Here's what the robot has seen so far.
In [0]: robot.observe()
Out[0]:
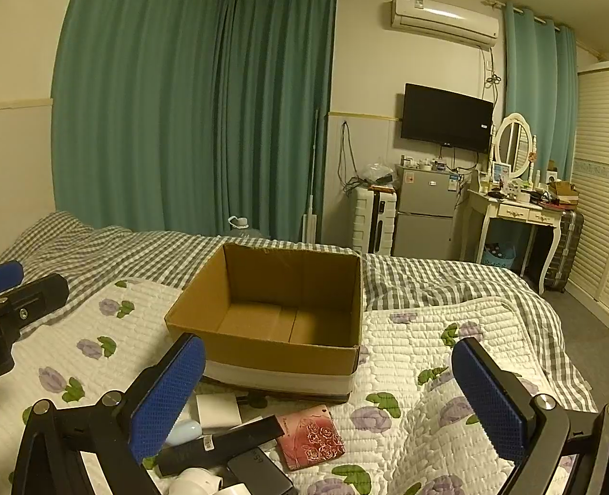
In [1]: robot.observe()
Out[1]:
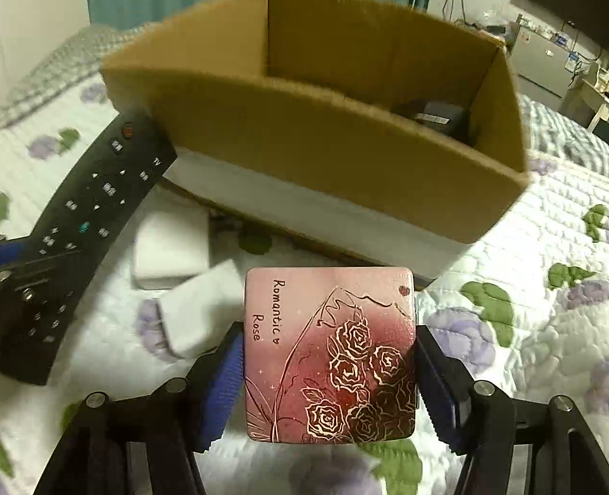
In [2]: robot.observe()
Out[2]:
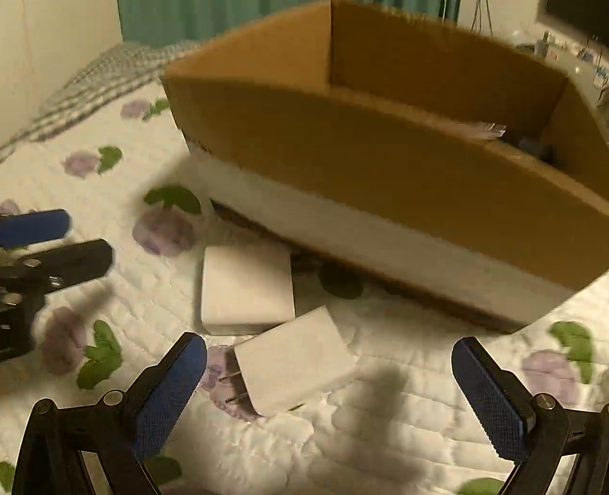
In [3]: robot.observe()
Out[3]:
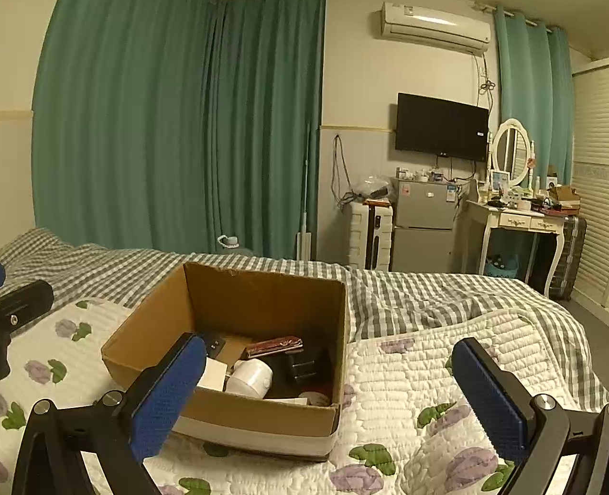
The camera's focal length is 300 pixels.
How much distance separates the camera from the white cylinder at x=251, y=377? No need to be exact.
roughly 0.29 m
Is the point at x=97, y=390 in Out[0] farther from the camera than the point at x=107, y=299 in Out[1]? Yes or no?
yes
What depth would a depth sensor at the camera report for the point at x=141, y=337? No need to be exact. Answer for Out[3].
roughly 0.28 m
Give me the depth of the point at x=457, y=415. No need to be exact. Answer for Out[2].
roughly 0.11 m
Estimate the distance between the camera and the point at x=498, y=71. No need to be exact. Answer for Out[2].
roughly 0.17 m
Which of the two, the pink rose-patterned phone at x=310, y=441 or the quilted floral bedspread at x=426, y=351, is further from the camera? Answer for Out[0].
the quilted floral bedspread
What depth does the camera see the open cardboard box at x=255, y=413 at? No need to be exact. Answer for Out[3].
roughly 0.20 m
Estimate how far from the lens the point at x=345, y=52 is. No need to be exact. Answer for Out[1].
roughly 0.23 m
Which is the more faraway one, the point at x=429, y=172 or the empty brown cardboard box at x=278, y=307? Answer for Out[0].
the point at x=429, y=172
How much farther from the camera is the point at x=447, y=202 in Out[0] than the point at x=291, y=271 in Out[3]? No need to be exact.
1.25 m
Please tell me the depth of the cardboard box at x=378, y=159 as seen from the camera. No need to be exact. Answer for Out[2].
roughly 0.09 m
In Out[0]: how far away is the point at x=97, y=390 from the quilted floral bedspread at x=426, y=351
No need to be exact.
roughly 0.48 m
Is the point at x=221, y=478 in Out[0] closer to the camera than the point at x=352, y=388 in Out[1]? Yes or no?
no
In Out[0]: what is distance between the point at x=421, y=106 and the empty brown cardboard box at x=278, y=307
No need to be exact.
roughly 2.03 m
